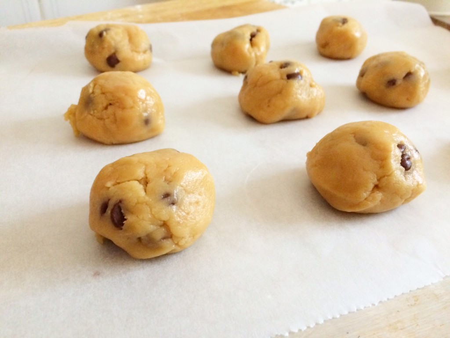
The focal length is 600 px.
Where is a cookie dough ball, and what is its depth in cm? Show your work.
Position in the image: (152, 203)
Endpoints: (89, 215), (214, 190)
Span in pixels = sqrt((214 - 89)^2 + (215 - 190)^2) = 127 px
Physical span ≈ 4.2 cm
Depth = focal length * physical span / span in pixels = 600 * 4.2 / 127 = 19.8 cm
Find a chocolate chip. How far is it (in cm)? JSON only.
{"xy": [117, 216], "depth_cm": 19.4}
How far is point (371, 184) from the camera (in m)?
0.21
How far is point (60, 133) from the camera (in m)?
0.26
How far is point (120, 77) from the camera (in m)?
0.25
